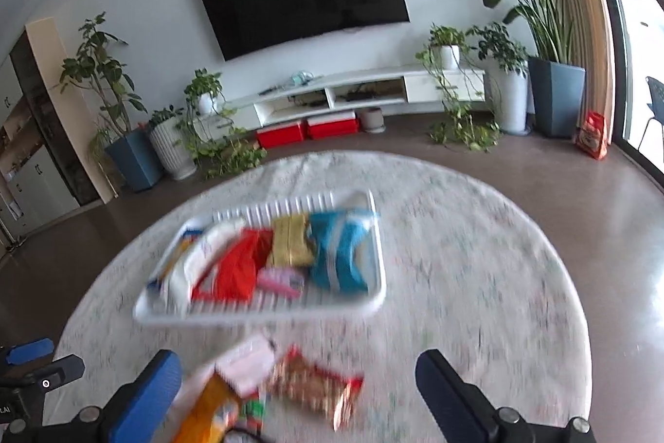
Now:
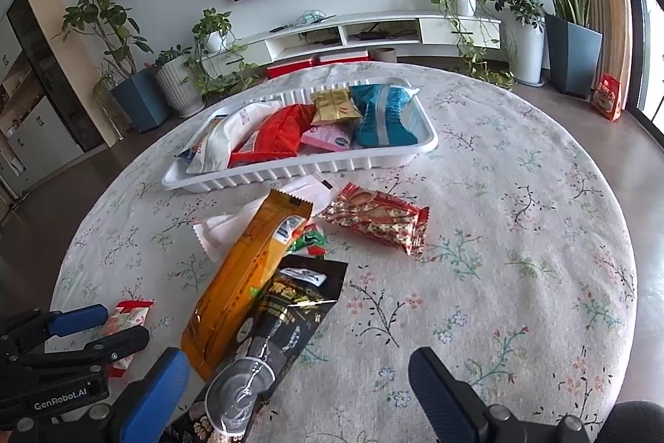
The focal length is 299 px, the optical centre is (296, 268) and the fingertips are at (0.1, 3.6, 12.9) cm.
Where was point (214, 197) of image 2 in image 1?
[180, 331]
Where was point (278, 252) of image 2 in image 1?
[218, 433]
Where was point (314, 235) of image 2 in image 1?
[254, 406]
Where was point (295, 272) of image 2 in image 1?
[236, 441]
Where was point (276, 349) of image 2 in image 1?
out of view
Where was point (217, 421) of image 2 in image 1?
out of view
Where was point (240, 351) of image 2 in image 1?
out of view
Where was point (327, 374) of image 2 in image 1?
out of view
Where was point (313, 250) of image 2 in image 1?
[251, 423]
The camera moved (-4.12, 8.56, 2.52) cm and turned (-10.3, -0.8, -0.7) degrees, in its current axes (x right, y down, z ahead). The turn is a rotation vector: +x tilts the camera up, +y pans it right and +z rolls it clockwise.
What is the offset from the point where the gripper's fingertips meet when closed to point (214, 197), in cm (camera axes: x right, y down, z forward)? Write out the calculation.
Same point in image 1: (180, 331)
Lens distortion: too large to triangulate
Estimated depth ≈ 29.5 cm
Right of the camera ≈ -8.6 cm
Down from the camera ≈ -7.4 cm
From the fingertips = (right, down, depth) - fingertips = (-8.6, -7.4, 29.5) - (0.1, 3.6, 12.9) = (-8.7, -11.0, 16.6) cm
Would the fingertips close on that exact spot? no
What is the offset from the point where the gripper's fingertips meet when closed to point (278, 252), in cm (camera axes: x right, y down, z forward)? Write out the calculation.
Same point in image 1: (218, 433)
Lens distortion: too large to triangulate
Estimated depth ≈ 16.7 cm
Right of the camera = (x - centre x) · depth / focal length = (278 - 296) · 16.7 / 299 = -1.0 cm
Down from the camera = (y - centre y) · depth / focal length = (252 - 268) · 16.7 / 299 = -0.9 cm
From the fingertips = (right, down, depth) - fingertips = (-1.0, -0.9, 16.7) - (0.1, 3.6, 12.9) = (-1.1, -4.5, 3.8) cm
Would the fingertips close on that exact spot? no
